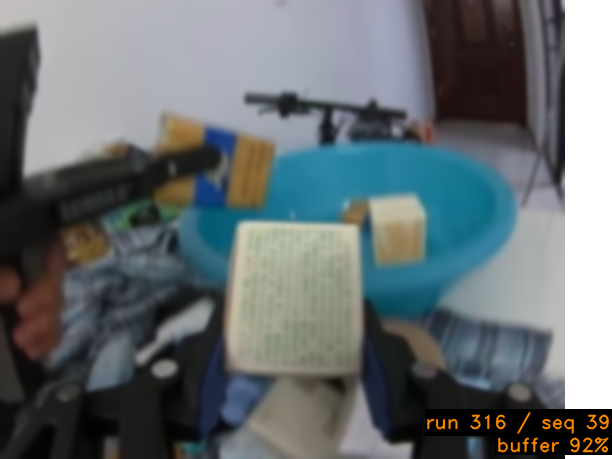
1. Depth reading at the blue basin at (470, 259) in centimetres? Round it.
19 cm
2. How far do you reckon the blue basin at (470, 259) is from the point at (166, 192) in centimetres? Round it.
20 cm
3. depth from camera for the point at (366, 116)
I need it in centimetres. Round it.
93 cm
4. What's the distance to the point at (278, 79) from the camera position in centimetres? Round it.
131 cm
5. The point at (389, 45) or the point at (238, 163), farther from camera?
the point at (389, 45)
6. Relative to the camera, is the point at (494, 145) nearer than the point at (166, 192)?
no
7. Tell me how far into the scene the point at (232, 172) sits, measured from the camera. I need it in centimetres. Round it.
23 cm
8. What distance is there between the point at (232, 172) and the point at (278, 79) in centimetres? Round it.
124 cm
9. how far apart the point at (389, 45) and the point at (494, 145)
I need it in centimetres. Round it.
155 cm
